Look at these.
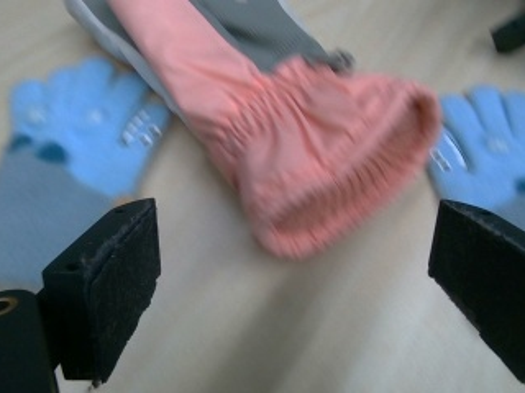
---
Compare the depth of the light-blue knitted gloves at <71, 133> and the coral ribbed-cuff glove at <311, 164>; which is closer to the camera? It looks like the coral ribbed-cuff glove is nearer.
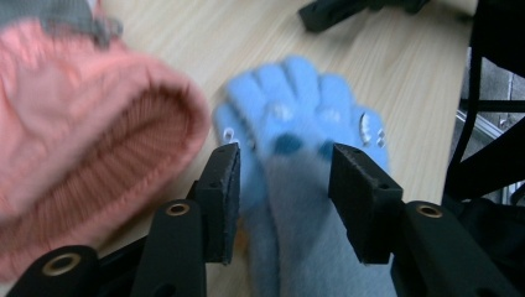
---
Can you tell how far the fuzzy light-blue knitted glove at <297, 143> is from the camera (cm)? That's 12.4 cm.
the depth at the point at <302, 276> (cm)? Maybe 9.1 cm.
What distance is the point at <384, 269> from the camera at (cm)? Somewhere near 9.4 cm.
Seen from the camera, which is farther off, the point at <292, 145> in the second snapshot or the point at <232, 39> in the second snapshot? The point at <232, 39> in the second snapshot is farther.
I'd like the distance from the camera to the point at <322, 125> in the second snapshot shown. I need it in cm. 13.9 cm.
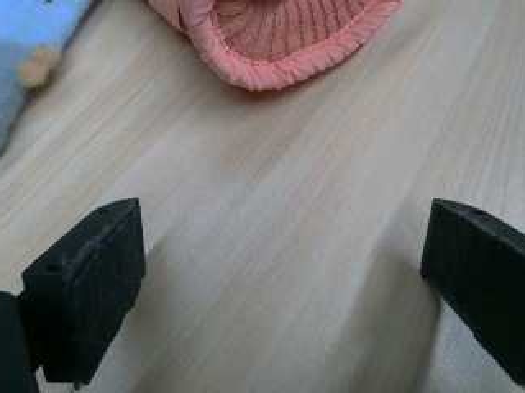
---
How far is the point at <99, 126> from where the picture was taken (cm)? Somewhere near 12.6 cm.
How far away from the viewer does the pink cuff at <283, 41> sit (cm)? The depth is 12.0 cm.
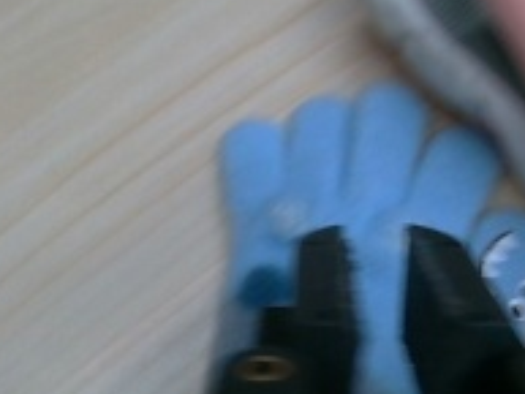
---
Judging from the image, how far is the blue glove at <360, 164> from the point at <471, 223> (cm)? Approximately 3.3 cm.
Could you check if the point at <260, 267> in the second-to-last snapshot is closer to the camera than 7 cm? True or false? false
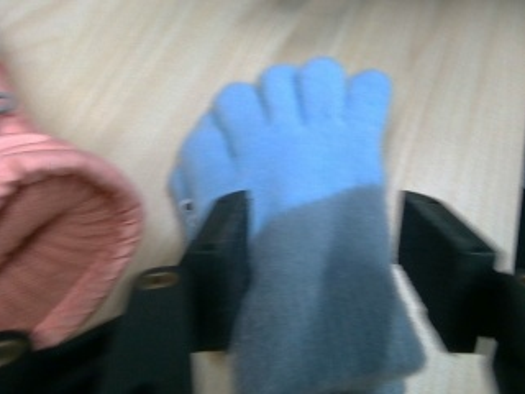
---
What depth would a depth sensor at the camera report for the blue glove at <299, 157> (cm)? 13.1 cm or so.
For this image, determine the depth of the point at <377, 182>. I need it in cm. About 12.9 cm from the camera.
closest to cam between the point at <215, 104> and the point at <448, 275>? Going with the point at <448, 275>.
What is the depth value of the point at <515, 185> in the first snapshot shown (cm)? Roughly 17.1 cm from the viewpoint.
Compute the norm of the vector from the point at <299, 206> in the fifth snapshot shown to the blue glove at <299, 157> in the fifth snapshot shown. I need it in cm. Roughly 2.6 cm.
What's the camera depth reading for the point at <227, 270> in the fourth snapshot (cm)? Its depth is about 15.5 cm.
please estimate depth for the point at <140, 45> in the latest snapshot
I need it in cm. I'd say 18.4 cm.
